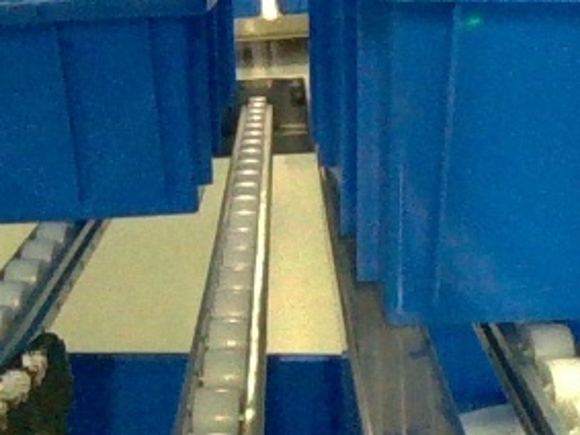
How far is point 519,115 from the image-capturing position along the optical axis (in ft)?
1.18

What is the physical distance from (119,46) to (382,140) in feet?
0.96

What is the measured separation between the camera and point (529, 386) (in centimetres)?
40.3

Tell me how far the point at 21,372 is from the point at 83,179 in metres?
0.56

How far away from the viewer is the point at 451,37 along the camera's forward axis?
0.34m

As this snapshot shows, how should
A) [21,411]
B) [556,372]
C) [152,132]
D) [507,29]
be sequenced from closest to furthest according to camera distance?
[21,411]
[507,29]
[556,372]
[152,132]

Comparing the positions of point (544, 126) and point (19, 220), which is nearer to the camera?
point (544, 126)

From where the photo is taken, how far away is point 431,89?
353mm

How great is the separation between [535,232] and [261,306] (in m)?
0.21

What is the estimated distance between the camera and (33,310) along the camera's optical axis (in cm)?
53.7

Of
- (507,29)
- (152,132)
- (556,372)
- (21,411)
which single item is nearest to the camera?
(21,411)

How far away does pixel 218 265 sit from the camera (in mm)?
591

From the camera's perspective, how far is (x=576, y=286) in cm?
39.6

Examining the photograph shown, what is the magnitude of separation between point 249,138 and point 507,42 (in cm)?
52.3

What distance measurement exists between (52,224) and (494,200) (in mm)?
393

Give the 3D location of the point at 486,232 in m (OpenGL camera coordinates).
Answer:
(0.092, -0.007, -0.382)

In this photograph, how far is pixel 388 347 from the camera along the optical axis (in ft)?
1.26

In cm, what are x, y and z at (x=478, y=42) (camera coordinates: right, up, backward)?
(8.0, 7.5, -34.5)

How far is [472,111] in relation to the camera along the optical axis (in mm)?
358

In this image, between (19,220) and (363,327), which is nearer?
(363,327)

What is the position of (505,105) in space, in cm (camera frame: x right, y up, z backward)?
(9.5, 5.0, -35.8)

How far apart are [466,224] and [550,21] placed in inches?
3.90

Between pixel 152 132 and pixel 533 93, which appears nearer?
pixel 533 93
